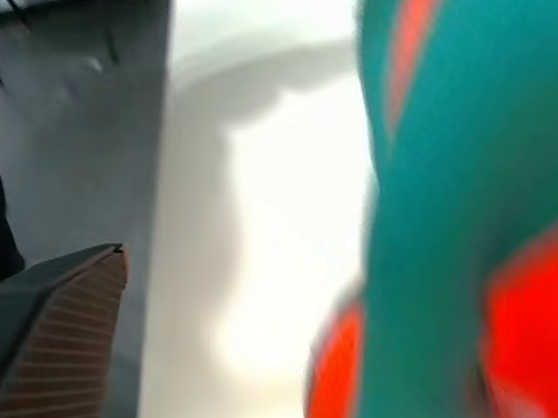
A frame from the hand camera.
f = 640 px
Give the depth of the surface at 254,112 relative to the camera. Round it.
about 17 in
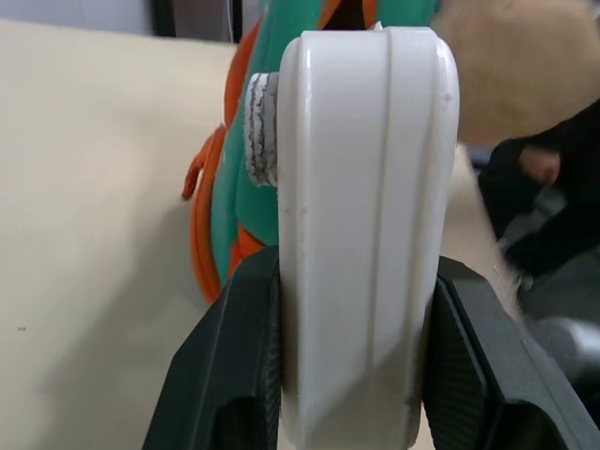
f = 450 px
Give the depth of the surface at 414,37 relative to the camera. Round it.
about 3 in
